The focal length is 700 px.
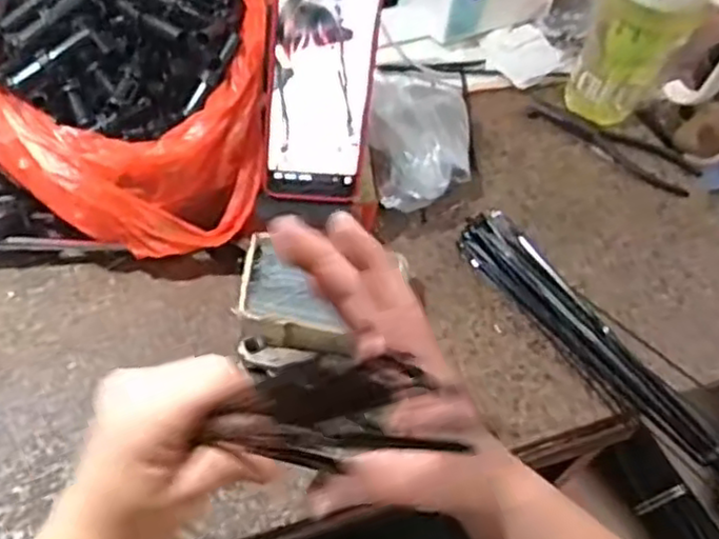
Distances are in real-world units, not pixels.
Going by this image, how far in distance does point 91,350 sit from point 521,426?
341 mm

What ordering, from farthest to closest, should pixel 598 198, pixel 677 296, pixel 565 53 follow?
pixel 565 53 → pixel 598 198 → pixel 677 296

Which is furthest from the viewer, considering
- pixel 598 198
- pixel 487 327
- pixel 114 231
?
pixel 598 198

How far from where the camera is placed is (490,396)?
564 millimetres

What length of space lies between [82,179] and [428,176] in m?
0.29

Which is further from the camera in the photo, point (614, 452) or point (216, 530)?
point (614, 452)

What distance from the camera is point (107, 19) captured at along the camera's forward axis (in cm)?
54.8

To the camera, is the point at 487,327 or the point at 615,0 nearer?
the point at 487,327

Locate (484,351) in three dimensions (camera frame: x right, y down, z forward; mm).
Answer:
(99, 70, 593)

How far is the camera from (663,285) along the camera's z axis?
0.67m

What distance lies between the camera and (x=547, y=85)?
815 mm

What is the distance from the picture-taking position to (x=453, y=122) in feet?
2.29

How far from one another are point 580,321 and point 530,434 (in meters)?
0.11

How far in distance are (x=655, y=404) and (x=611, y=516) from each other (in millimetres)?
841

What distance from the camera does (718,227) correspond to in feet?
2.35

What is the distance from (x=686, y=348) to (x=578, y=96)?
0.30 metres

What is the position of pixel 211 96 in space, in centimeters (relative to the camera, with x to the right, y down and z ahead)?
(-11.4, -12.8, 53.6)

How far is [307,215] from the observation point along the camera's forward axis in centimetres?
59.8

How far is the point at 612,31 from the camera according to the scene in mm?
736

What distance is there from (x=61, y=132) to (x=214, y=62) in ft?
0.41

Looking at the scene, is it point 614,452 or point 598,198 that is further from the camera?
point 614,452

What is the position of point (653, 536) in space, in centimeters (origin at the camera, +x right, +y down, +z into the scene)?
(52.4, 48.9, 131.1)

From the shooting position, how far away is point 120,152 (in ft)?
1.71
